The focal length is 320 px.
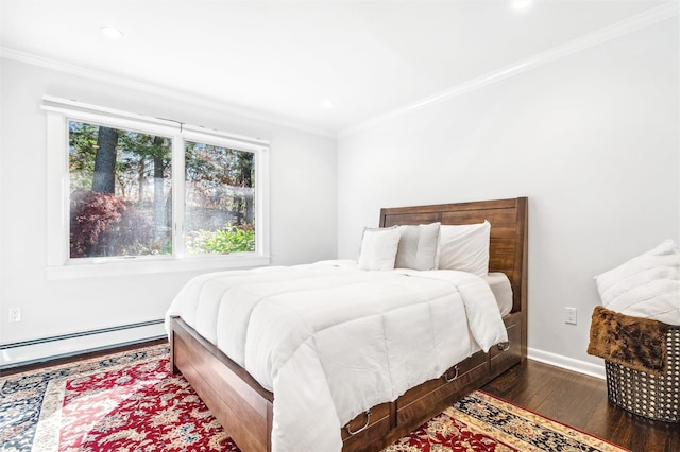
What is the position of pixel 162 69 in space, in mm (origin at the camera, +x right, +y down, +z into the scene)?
(-1569, -1382, 2811)

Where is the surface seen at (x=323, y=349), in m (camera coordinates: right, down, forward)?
(-0.07, 0.51, 1.30)

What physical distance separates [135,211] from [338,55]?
7.95 feet

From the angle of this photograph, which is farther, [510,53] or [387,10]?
[510,53]

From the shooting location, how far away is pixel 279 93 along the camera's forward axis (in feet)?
10.9

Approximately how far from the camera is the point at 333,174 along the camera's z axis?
466cm

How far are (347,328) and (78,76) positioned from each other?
10.6 feet

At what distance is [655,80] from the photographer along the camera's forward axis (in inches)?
83.4

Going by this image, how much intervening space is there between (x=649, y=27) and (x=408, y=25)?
1602mm

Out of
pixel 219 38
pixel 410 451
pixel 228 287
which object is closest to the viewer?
pixel 410 451

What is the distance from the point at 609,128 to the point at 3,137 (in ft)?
14.9

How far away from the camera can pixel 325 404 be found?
3.92 ft

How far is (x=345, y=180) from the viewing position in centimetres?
455

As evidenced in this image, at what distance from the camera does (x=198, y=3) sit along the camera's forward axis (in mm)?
2021

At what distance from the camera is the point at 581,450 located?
150 centimetres

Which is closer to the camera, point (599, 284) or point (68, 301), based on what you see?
point (599, 284)

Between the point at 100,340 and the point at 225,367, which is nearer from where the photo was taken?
the point at 225,367

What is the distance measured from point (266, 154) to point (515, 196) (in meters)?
2.80

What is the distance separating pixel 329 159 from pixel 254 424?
3.76 m

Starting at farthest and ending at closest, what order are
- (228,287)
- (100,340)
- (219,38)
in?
(100,340)
(219,38)
(228,287)

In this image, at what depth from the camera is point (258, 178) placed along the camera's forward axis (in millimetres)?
3994

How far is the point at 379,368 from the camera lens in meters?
1.45

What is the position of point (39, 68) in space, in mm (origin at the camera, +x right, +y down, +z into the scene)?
(-2477, -1302, 2631)
